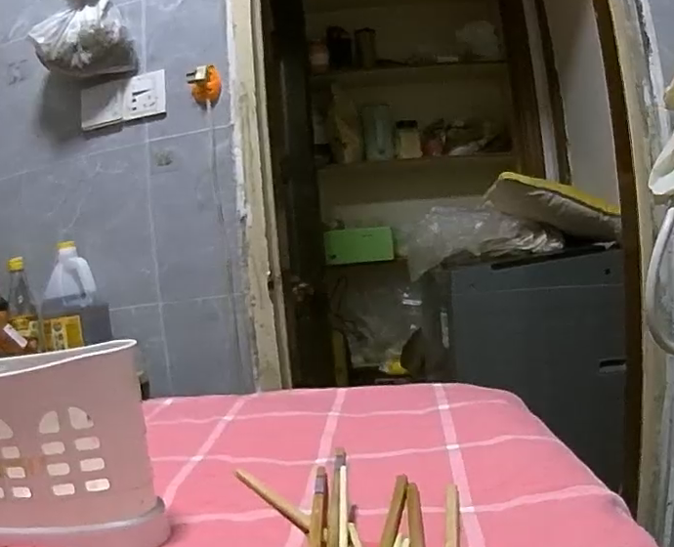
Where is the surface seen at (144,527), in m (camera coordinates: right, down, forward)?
(-0.123, 0.153, 0.337)

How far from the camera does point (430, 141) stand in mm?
2276

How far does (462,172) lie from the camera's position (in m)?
2.277

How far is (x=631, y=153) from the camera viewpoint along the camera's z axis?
101.2 cm

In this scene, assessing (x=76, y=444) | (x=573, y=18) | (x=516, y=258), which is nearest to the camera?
(x=76, y=444)

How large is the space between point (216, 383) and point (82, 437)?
2.354 ft

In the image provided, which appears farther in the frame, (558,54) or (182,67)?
(558,54)

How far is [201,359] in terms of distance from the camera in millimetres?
1035

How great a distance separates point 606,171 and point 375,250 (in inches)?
34.35

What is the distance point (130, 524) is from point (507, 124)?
220.0 cm

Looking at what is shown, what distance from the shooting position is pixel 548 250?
4.694 feet

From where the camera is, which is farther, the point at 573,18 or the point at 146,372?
the point at 573,18

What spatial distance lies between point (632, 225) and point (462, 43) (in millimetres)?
1443

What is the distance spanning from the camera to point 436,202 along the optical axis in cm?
230.0

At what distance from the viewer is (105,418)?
33.2 centimetres

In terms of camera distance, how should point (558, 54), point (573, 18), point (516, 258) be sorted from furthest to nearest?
point (558, 54) → point (573, 18) → point (516, 258)

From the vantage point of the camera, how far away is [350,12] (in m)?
2.293

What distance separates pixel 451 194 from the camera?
7.523ft

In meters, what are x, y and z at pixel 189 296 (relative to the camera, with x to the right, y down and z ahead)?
(-0.259, 0.035, 1.034)

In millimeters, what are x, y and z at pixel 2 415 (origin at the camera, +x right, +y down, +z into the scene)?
(-205, 77, 318)

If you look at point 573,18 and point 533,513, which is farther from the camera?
point 573,18

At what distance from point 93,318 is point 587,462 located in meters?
1.156

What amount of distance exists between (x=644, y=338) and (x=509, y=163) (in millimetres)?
1356
